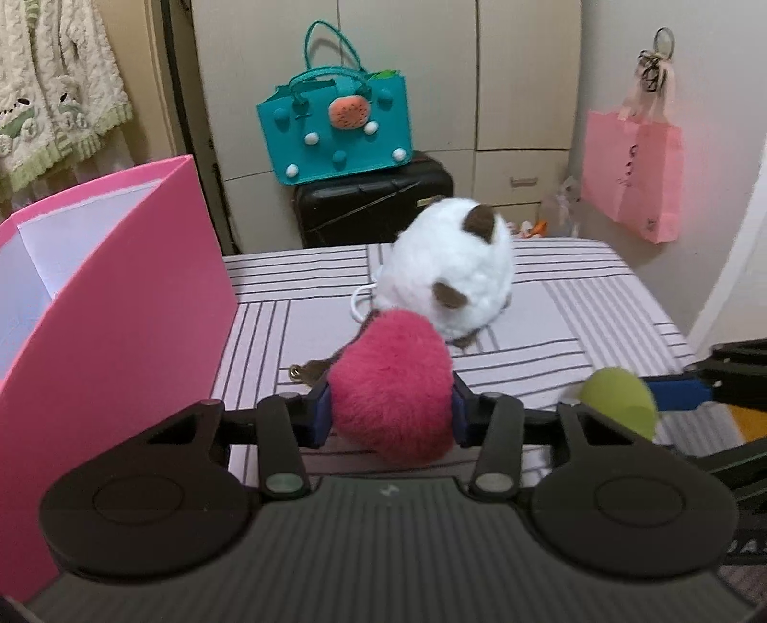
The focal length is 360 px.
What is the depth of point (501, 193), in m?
1.052
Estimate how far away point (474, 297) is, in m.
0.176
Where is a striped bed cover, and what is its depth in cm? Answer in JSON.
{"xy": [579, 314], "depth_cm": 22.0}
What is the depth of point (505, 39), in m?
0.735
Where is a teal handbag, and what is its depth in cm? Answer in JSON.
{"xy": [336, 122], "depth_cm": 62.7}
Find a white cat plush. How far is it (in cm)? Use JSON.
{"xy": [448, 269], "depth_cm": 17.2}
